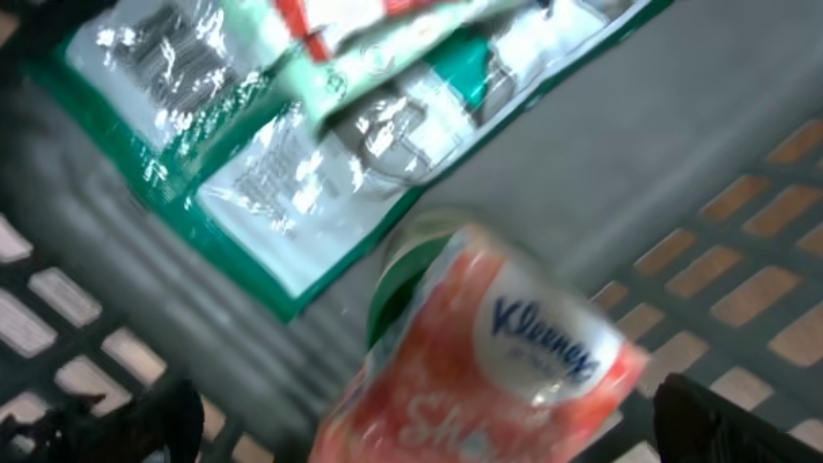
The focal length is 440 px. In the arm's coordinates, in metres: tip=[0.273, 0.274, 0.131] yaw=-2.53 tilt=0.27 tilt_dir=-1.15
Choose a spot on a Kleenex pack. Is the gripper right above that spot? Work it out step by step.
Kleenex pack: pixel (524, 354)
Where the gripper would land: (427, 393)
Offset right in the image ≈ 0.020 m
Offset up in the image ≈ 0.010 m
Image right, in the arm's axes = (cos(yaw), sin(yaw)) = (cos(-2.53), sin(-2.53)) = (-0.819, -0.574)
Image up, in the arm's axes = (-sin(yaw), cos(yaw)) = (0.574, -0.819)
Move = offset right × image right + offset up × image up = 0.020 × (-0.819, -0.574) + 0.010 × (0.574, -0.819) = (-0.011, -0.020) m
Target = tip + move = (0.273, 0.274) + (-0.011, -0.020) = (0.262, 0.254) m
Distance to move = √((-0.011)² + (-0.020)²) = 0.023 m
Lined up (within 0.02 m)? 0.023 ≥ 0.02, so no
